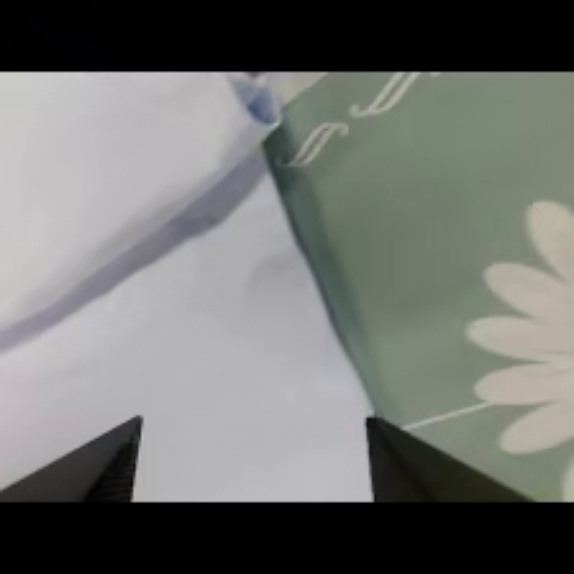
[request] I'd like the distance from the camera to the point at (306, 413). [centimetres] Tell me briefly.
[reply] Roughly 26.9 cm.
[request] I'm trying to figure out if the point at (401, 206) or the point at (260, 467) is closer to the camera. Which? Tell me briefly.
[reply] Going with the point at (401, 206).
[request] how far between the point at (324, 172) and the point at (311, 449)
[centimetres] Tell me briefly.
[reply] Around 12.5 cm.
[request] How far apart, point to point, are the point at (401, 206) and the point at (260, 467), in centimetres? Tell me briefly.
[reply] About 14.7 cm, straight-line.
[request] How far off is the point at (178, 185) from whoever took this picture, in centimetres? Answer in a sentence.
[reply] I'd say 27.7 cm.
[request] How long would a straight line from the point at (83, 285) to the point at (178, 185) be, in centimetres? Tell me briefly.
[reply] Around 9.2 cm, point to point.
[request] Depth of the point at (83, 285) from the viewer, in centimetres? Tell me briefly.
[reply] 33.1 cm from the camera.
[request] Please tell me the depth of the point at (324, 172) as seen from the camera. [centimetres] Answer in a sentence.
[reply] That's 23.3 cm.
